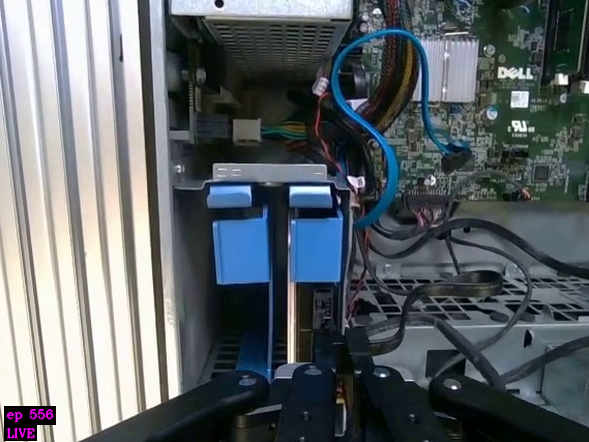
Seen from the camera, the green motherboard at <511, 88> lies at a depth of 11.2 in.
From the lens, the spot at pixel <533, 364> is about 8.8 in away.
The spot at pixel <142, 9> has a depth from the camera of 5.3 in.
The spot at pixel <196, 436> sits 3.8 in from the camera.
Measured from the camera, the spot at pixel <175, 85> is 6.1 in away.
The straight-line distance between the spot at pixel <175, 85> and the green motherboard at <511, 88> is 9.5 in.
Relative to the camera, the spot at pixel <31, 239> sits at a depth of 12.5 in.
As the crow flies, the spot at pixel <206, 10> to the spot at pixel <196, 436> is 5.1 in.
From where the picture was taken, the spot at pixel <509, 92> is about 11.2 in away.
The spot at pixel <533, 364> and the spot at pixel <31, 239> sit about 14.0 in from each other.
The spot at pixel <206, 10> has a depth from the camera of 5.4 in.
